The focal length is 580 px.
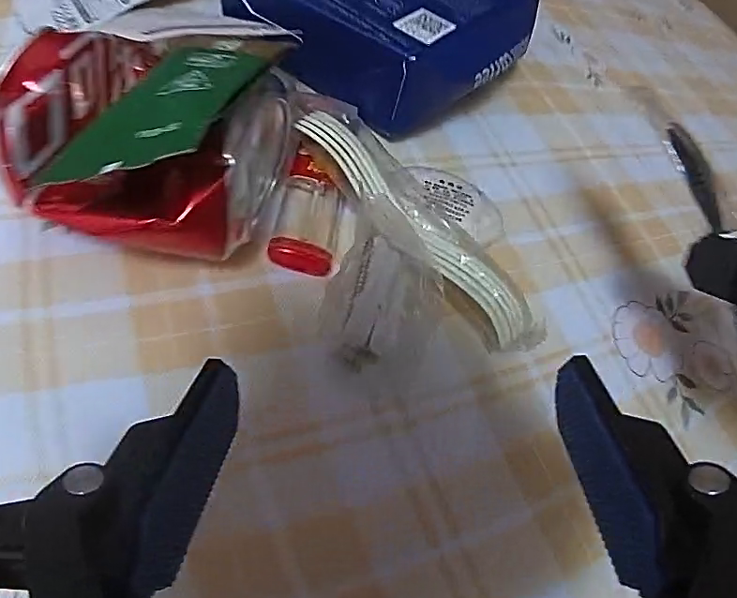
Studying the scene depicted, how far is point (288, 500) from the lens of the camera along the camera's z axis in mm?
161

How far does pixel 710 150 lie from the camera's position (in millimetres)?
344

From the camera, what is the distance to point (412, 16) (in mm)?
248

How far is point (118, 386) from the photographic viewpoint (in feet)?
0.539

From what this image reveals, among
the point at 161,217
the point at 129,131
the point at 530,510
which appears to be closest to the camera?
the point at 129,131

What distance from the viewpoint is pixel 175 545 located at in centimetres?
8.2

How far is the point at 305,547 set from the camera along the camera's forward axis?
0.155m

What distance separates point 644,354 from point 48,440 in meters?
0.225

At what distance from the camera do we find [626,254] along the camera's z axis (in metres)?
0.256

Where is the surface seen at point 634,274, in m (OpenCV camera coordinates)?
(0.124, -0.009, 0.251)

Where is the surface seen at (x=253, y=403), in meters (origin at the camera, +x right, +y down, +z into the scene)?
(-0.035, 0.033, 0.174)

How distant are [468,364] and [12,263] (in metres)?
0.164

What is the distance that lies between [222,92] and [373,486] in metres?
0.121

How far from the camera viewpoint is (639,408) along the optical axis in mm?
211

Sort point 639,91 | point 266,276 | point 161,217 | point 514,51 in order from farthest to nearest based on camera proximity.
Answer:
1. point 639,91
2. point 514,51
3. point 266,276
4. point 161,217

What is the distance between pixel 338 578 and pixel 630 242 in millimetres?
207

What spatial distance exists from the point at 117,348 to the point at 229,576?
77 mm

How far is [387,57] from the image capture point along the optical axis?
0.725ft

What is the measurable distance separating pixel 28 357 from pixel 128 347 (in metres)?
0.034

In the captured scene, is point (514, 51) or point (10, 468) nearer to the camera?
point (10, 468)

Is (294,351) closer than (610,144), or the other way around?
(294,351)

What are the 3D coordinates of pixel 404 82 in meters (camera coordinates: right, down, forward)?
(0.014, -0.088, 0.223)
